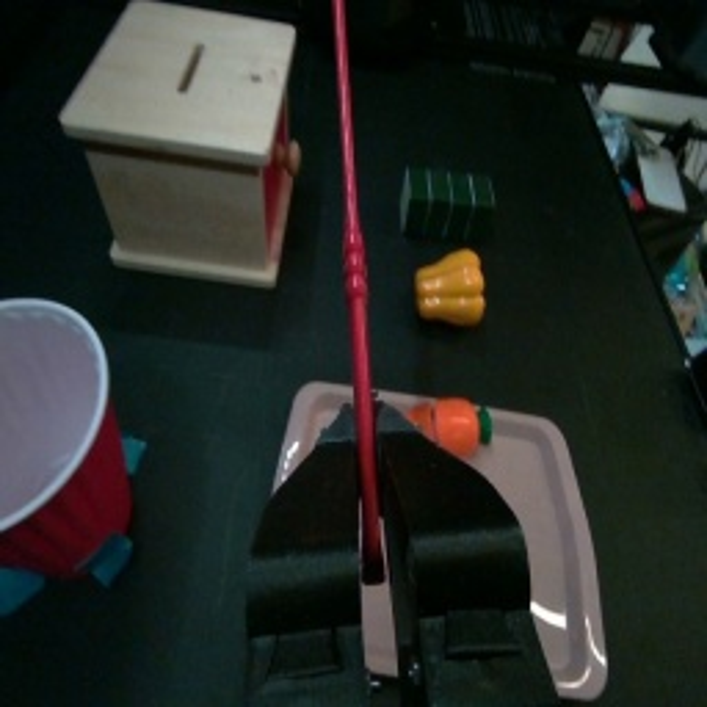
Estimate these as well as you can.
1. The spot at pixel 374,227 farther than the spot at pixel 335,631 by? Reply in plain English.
Approximately 370 millimeters.
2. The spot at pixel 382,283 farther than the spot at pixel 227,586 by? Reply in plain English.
Approximately 136 millimeters.
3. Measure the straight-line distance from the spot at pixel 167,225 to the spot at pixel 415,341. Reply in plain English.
That's roughly 220 millimeters.
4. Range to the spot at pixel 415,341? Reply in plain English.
I'd say 381 millimeters.
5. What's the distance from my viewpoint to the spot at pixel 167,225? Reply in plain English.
The depth is 352 millimeters.
